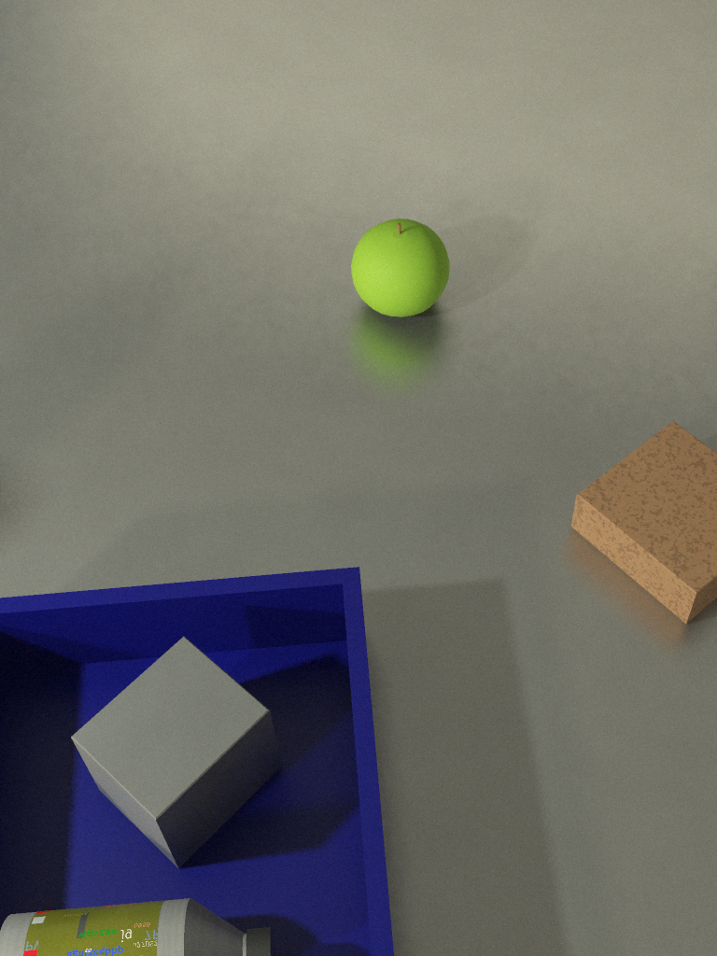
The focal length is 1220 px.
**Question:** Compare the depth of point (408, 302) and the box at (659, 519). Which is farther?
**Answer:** Point (408, 302)

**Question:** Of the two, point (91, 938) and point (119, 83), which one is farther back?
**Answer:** Point (119, 83)

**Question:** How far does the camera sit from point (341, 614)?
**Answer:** Approximately 79.0 cm

